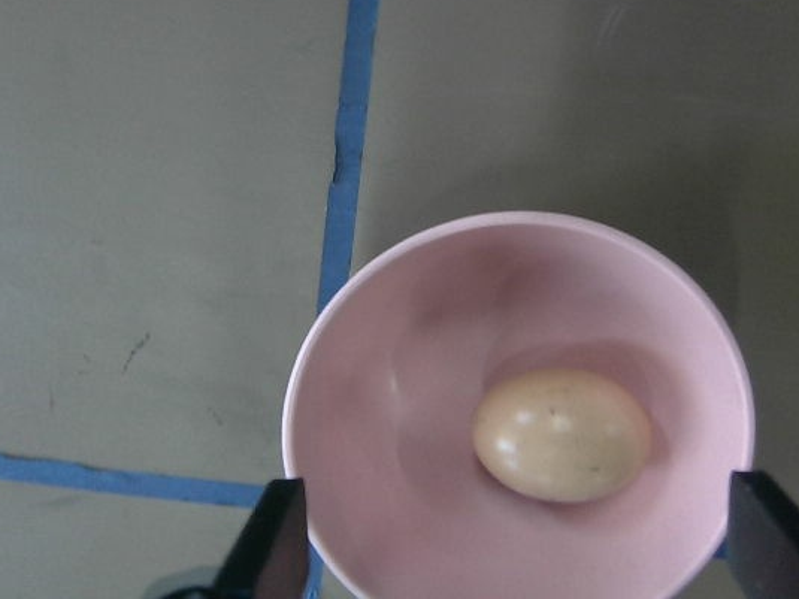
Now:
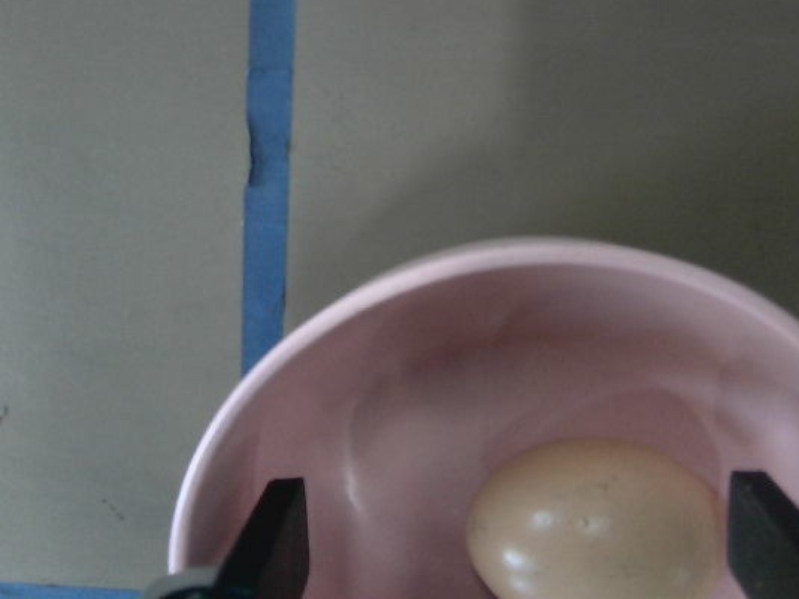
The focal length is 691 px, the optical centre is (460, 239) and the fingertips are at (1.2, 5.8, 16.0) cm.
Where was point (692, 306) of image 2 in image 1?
[627, 270]
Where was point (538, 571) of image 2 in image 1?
[520, 453]
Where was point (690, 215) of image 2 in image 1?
[634, 217]
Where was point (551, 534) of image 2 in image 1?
[530, 426]
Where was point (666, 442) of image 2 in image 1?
[615, 375]
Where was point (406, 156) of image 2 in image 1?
[440, 167]
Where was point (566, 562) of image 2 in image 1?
[540, 447]
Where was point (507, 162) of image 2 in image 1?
[508, 174]
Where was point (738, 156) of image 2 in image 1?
[666, 176]
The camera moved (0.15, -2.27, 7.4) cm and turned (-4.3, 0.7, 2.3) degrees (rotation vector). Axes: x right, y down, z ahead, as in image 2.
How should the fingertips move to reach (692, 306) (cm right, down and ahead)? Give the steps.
In image 1: (627, 270)
Lens distortion: small
Without the rotation = (627, 270) rotated by (4.3, -0.7, -2.3) degrees = (618, 212)
Shift in y = 212 - 306 = -94 px
Pixels from centre = 212 - 239 = -27 px
Depth = (focal length * move down - pixels from centre * move ahead) / shift = (691 * (-2.27) - (-27) * 7.4) / (-94) = (-1568.57 - (-199.8)) / (-94) = -1368.77 / (-94) = 14.6 cm
Right of the camera = (x - centre x) * depth / focal length = (692 - 460) * 14.6 / 691 = 4.9 cm
Down from the camera = (y - centre y) * depth / focal length = (306 - 239) * 14.6 / 691 = 1.4 cm
Offset = (right, down, depth) - fingertips = (4.9, 1.4, 14.6) - (1.2, 5.8, 16.0) = (3.7, -4.4, -1.4) cm
Between the fingers? no
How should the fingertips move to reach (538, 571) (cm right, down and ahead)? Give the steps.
In image 1: (520, 453)
Lens distortion: small
Without the rotation = (520, 453) rotated by (4.3, -0.7, -2.3) degrees = (518, 395)
Shift in y = 395 - 571 = -176 px
Pixels from centre = 395 - 239 = 156 px
Depth = (focal length * move down - pixels from centre * move ahead) / shift = (691 * (-2.27) - 156 * 7.4) / (-176) = (-1568.57 - 1154.4) / (-176) = -2722.97 / (-176) = 15.5 cm
Right of the camera = (x - centre x) * depth / focal length = (538 - 460) * 15.5 / 691 = 1.7 cm
Down from the camera = (y - centre y) * depth / focal length = (571 - 239) * 15.5 / 691 = 7.4 cm
Offset = (right, down, depth) - fingertips = (1.7, 7.4, 15.5) - (1.2, 5.8, 16.0) = (0.5, 1.6, -0.5) cm
Between the fingers? maybe
